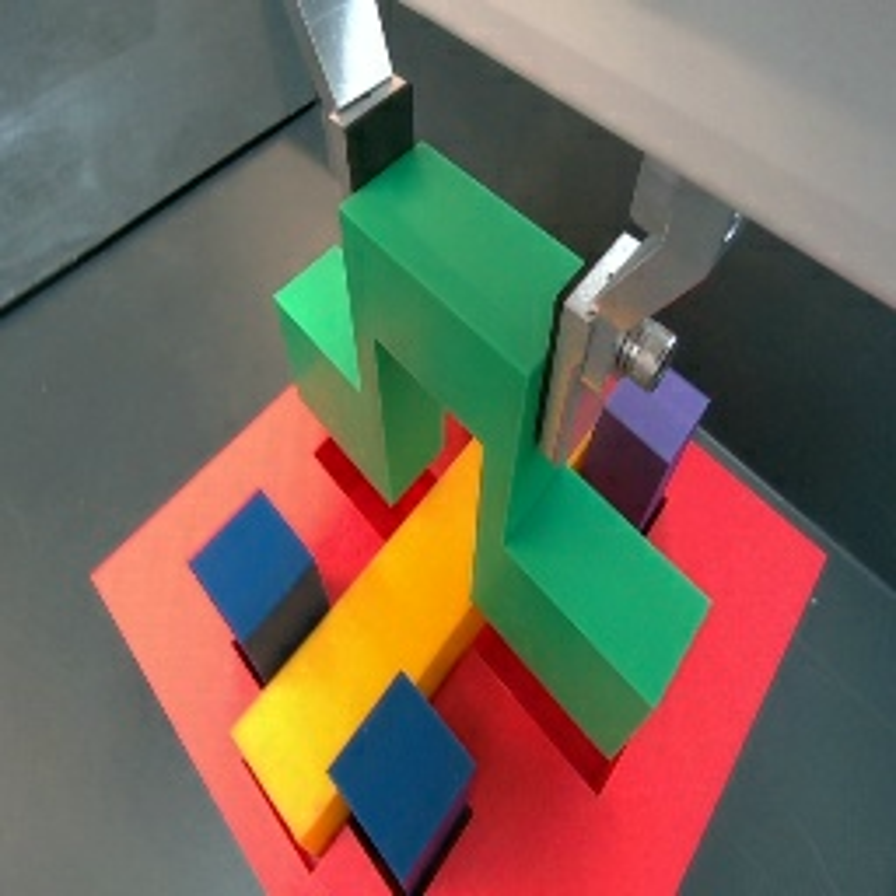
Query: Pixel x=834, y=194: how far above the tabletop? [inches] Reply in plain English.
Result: It's 9.2 inches up.
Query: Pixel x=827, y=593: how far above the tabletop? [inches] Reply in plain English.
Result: It's 0.0 inches up.
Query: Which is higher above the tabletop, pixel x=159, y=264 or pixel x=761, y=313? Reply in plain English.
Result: Pixel x=761, y=313 is higher.
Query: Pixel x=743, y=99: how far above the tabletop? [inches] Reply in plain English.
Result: It's 9.4 inches up.
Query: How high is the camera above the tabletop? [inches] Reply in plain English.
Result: It's 10.7 inches up.
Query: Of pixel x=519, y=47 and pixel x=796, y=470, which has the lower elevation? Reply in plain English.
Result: Pixel x=796, y=470 is lower.
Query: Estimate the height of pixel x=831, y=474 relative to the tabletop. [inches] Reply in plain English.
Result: It's 1.1 inches up.
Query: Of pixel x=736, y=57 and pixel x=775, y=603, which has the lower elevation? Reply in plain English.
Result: It's pixel x=775, y=603.
